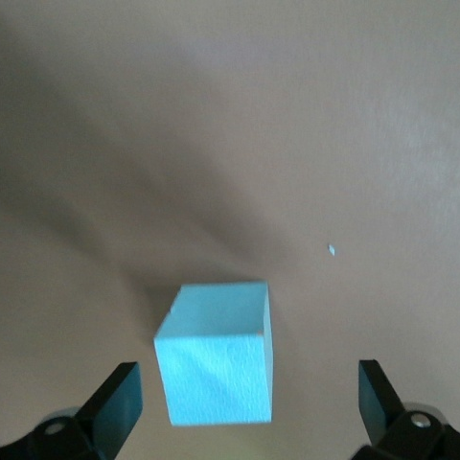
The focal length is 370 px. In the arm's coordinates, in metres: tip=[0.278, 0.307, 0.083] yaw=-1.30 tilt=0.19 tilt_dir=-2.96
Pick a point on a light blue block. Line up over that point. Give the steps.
Light blue block: pixel (212, 340)
Spot straight below the gripper: (255, 328)
Offset right in the image: about -0.021 m
Offset up in the image: about -0.002 m
Image right, in the arm's axes = (cos(yaw), sin(yaw)) = (cos(-1.30), sin(-1.30)) = (0.267, -0.964)
Image up, in the arm's axes = (-sin(yaw), cos(yaw)) = (0.964, 0.267)
Move = offset right * image right + offset up * image up = -0.021 * (0.267, -0.964) + (-0.002) * (0.964, 0.267) = (-0.008, 0.020) m
New position = tip + move = (0.278, 0.307) + (-0.008, 0.020) = (0.270, 0.327) m
Length of the move = sqrt((-0.008)^2 + 0.020^2) = 0.022 m
Already lined up (within 0.02 m)? 0.022 >= 0.02, so no
